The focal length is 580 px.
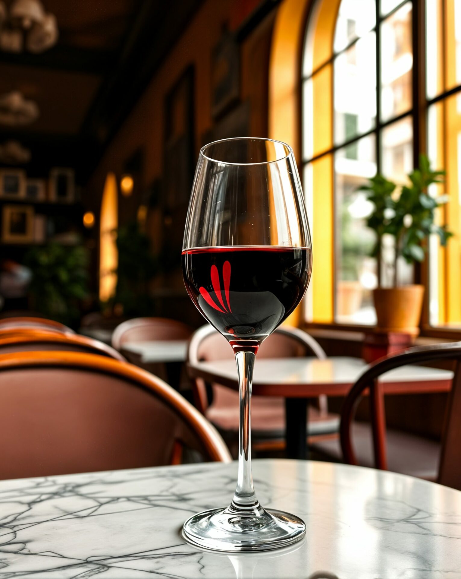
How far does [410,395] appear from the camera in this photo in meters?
2.92

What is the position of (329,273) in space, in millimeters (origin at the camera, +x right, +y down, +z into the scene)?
(706, -115, 4141)

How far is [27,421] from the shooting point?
74 centimetres

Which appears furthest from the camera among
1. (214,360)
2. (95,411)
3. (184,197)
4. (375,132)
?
(184,197)

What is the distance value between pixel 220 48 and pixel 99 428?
5.02 meters

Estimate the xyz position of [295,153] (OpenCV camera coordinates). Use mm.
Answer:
(523, -1099, 4684)

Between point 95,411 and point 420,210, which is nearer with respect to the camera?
point 95,411

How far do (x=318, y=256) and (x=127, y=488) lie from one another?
3.71m

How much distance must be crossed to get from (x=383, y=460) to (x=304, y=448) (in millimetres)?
380

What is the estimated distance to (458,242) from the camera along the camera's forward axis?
2818 millimetres

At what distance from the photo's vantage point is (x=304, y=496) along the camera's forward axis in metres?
0.50

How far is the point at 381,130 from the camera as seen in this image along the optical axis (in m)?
3.35

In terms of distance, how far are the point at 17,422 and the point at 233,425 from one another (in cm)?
153

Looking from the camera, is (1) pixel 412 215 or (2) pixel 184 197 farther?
(2) pixel 184 197

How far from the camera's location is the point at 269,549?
1.21ft

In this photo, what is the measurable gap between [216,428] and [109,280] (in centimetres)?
889

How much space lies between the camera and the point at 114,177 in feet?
33.0

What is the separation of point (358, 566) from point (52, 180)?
11.7m

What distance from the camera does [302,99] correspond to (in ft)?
14.6

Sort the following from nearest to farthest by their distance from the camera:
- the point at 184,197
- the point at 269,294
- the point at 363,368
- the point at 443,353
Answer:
the point at 269,294 < the point at 443,353 < the point at 363,368 < the point at 184,197

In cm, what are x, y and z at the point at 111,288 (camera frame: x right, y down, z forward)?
(-215, -2, 1039)

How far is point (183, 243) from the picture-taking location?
47 cm
